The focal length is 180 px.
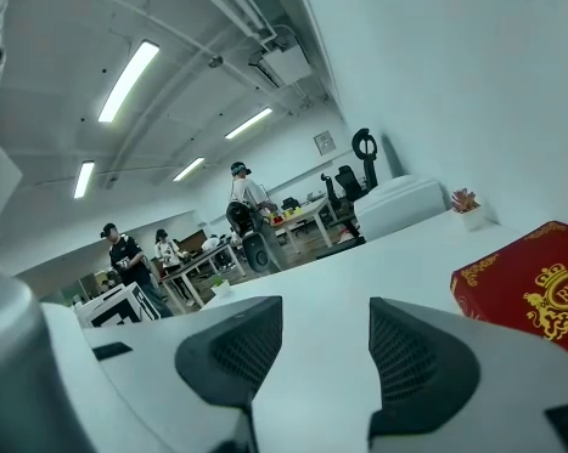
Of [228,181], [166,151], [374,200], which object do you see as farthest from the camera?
[228,181]

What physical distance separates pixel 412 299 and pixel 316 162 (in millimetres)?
4791

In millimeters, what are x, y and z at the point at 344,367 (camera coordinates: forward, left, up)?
(191, -66, -177)

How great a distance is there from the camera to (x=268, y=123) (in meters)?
4.624

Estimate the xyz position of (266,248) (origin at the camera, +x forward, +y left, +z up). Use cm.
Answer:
(218.2, 20.1, -25.6)

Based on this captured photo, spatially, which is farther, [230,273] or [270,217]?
[230,273]

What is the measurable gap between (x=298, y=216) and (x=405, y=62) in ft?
6.505

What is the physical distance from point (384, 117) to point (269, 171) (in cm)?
460.6

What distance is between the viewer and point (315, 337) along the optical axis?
27.0cm

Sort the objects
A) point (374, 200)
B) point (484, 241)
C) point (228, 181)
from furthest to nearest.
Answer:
point (228, 181) → point (374, 200) → point (484, 241)

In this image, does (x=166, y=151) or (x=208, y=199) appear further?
(x=208, y=199)

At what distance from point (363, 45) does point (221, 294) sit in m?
1.112

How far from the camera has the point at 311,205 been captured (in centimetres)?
257.9

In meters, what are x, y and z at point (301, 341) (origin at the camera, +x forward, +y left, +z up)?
(0.276, -0.021, -0.188)

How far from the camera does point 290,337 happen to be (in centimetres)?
30.1

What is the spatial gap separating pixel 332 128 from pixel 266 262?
151.46 inches

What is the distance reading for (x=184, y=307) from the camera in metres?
3.383

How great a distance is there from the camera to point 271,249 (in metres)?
2.236

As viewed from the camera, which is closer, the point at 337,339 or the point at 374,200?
the point at 337,339

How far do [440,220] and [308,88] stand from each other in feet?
14.373

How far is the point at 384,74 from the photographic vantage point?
446 millimetres

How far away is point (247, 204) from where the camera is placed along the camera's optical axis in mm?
2079

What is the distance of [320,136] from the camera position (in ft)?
14.314
